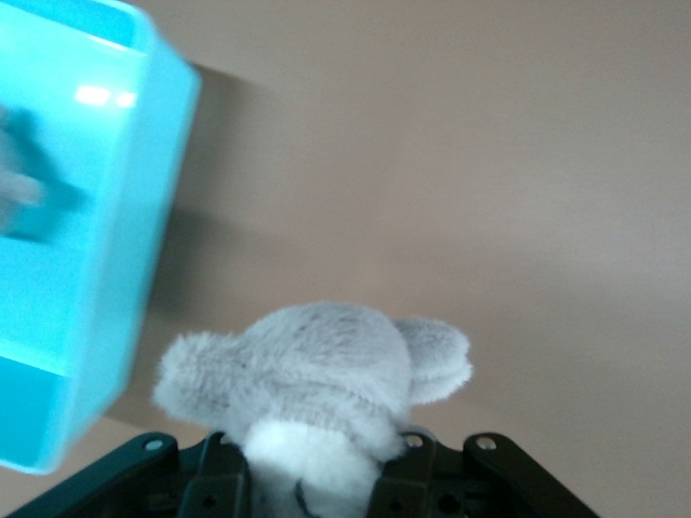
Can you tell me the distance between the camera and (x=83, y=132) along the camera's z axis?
13.70 inches

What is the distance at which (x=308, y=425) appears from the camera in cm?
9.9

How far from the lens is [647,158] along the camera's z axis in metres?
0.34

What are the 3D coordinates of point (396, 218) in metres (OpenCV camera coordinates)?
(0.040, -0.038, 0.354)

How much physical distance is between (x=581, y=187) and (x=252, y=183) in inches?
10.80

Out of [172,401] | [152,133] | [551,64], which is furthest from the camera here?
[551,64]

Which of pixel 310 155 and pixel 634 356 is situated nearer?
pixel 310 155

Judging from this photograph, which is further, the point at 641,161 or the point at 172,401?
the point at 641,161

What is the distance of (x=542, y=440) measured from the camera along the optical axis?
1.277ft

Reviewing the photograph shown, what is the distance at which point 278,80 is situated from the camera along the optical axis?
336 mm

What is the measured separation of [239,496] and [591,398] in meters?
0.39

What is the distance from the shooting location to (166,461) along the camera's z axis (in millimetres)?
101

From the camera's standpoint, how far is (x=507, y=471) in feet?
0.30

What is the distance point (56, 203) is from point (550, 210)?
42.3 centimetres

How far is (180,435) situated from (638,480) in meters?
0.44

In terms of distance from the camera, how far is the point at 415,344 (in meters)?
0.13

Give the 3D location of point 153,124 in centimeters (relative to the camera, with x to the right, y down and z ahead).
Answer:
(-13.3, -9.5, 28.4)

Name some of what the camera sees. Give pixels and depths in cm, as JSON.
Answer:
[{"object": "grey plush toy", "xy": [313, 377], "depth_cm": 10.4}]
